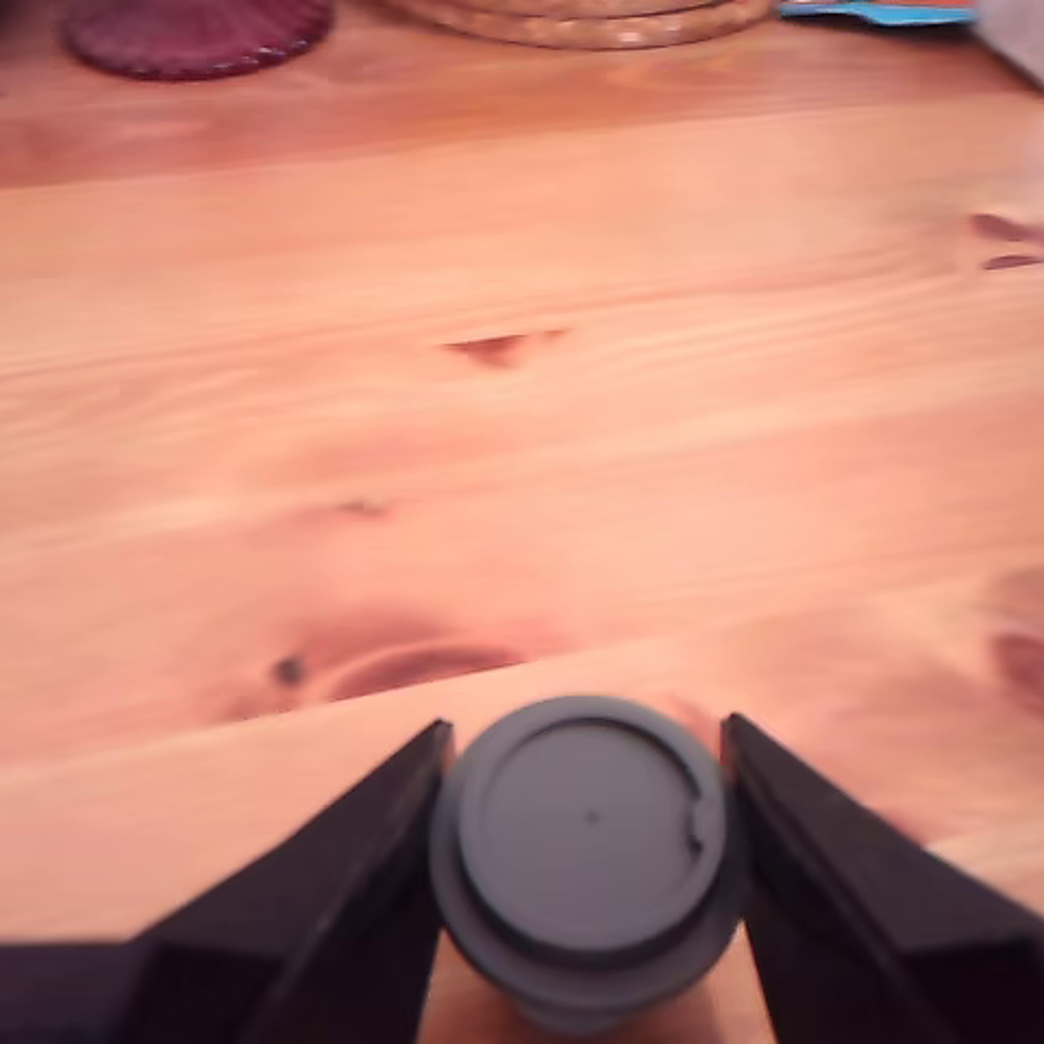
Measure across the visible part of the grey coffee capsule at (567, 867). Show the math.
True size ≈ 3.0 cm
Opposite edges: (439, 902), (726, 824)
Size in pixels = √((726 - 439)² + (902 - 824)²) = 297 px
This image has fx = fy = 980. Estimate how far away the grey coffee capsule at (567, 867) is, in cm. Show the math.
Depth = focal length × true size / size in pixels = 980 × 3.0 / 297 = 9.9 cm
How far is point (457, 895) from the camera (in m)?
0.098
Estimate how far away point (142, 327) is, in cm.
25.1
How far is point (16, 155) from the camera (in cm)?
30.8
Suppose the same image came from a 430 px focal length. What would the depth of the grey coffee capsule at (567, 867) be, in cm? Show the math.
Depth = focal length × true size / size in pixels = 430 × 3.0 / 297 = 4.3 cm
